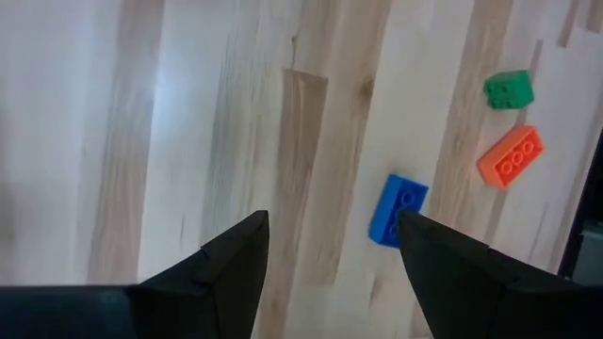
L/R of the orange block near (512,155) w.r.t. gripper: right
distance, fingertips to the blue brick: 7.2 inches
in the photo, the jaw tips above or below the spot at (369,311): above
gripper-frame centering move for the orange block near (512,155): right by 7.8 inches; down by 1.3 inches
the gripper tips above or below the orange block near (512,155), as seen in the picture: below
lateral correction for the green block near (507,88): right
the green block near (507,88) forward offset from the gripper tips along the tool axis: 7.7 inches
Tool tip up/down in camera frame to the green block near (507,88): up
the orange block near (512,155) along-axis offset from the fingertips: 7.7 inches
